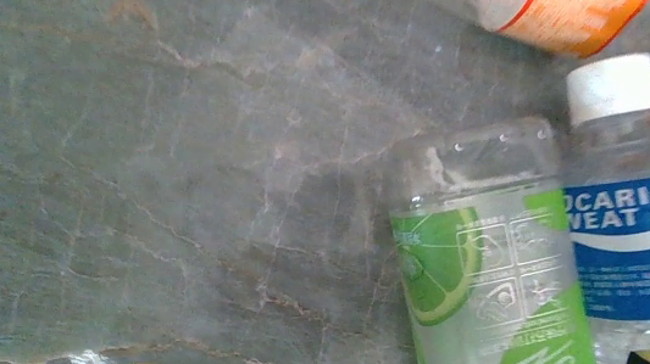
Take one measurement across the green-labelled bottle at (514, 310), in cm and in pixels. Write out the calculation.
Real size ≈ 5.5 cm
Edges: (411, 329), (581, 298)
Apparent size = √((581 − 411)² + (329 − 298)²) = 173 px
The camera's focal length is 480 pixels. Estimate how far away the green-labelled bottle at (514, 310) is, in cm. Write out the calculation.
Depth = focal length × real size / apparent size = 480 × 5.5 / 173 = 15.3 cm
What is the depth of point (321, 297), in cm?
19.5
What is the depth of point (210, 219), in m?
0.19
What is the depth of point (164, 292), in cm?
18.7
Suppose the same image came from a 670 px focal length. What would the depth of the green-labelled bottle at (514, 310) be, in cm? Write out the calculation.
Depth = focal length × real size / apparent size = 670 × 5.5 / 173 = 21.3 cm
